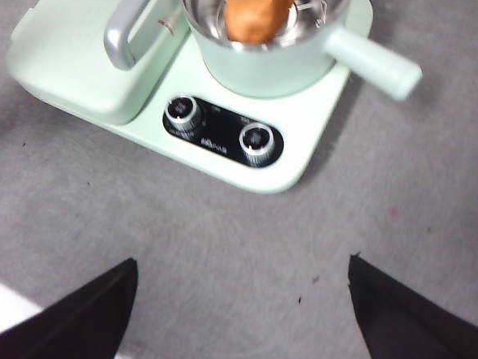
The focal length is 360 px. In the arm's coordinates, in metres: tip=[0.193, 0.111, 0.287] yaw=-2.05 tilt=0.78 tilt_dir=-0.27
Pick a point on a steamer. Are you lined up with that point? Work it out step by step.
Steamer: at (269, 57)
Spot straight below the gripper: (292, 311)
Offset right in the picture ~ -0.004 m
Offset up in the picture ~ 0.199 m
Picture right, in the arm's axes = (cos(yaw), sin(yaw)) = (cos(-2.05), sin(-2.05)) = (-0.461, -0.887)
Picture up, in the arm's axes = (-sin(yaw), cos(yaw)) = (0.887, -0.461)
Move = offset right * picture right + offset up * picture up = -0.004 * (-0.461, -0.887) + 0.199 * (0.887, -0.461) = (0.178, -0.088) m
Target = tip + move = (0.193, 0.111) + (0.178, -0.088) = (0.371, 0.023) m
Distance to move = sqrt(0.178**2 + (-0.088)**2) = 0.199 m
Lined up (within 0.02 m)? 0.199 >= 0.02, so no
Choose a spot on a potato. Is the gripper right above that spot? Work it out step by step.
Potato: at (256, 12)
Spot straight below the gripper: (292, 311)
Offset right in the picture ~ -0.013 m
Offset up in the picture ~ 0.240 m
Picture right, in the arm's axes = (cos(yaw), sin(yaw)) = (cos(-2.05), sin(-2.05)) = (-0.461, -0.887)
Picture up, in the arm's axes = (-sin(yaw), cos(yaw)) = (0.887, -0.461)
Move = offset right * picture right + offset up * picture up = -0.013 * (-0.461, -0.887) + 0.240 * (0.887, -0.461) = (0.219, -0.099) m
Target = tip + move = (0.193, 0.111) + (0.219, -0.099) = (0.412, 0.012) m
Distance to move = sqrt(0.219**2 + (-0.099)**2) = 0.240 m
Lined up (within 0.02 m)? 0.240 >= 0.02, so no
